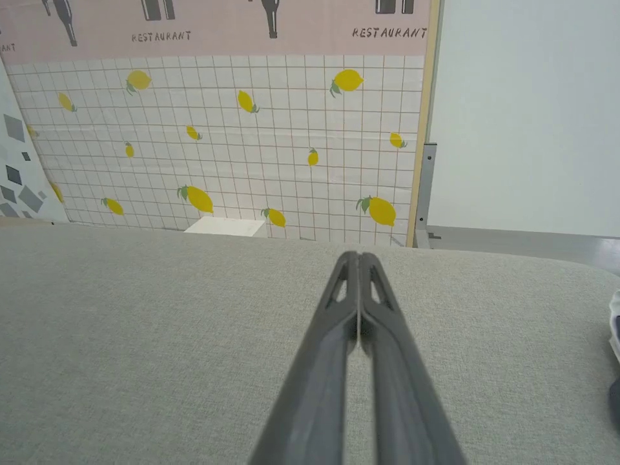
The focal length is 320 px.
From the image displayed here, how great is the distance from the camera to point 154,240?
51.1cm

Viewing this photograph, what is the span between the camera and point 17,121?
1125 millimetres

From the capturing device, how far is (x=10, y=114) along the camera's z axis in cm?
111.8

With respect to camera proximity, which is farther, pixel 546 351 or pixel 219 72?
pixel 219 72

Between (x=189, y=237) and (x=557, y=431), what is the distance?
0.494 m

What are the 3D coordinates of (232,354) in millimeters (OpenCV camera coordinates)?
(-68, 108, 289)

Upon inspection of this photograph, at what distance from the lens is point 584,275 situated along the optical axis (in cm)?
37.3

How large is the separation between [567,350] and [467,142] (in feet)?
2.732

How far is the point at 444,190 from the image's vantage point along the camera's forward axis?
1.039 meters

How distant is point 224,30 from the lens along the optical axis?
82.7 centimetres

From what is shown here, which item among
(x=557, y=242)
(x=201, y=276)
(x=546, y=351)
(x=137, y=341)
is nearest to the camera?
(x=546, y=351)

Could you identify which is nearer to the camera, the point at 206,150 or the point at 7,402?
the point at 7,402

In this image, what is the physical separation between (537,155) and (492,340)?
89.4 cm

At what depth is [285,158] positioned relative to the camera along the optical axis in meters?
0.952

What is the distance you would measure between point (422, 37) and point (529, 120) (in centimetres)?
43.4

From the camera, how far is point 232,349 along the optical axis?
0.294m

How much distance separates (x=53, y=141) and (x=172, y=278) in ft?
3.495

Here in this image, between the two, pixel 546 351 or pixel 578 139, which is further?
pixel 578 139

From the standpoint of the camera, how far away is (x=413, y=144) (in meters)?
0.836

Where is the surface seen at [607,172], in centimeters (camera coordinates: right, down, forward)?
(92.4, -18.7, 87.4)

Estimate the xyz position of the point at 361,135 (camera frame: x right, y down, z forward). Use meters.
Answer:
(0.142, -0.267, 0.863)

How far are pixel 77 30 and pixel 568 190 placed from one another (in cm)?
154.3

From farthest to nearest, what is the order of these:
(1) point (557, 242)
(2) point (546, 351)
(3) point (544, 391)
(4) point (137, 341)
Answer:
(1) point (557, 242), (4) point (137, 341), (2) point (546, 351), (3) point (544, 391)
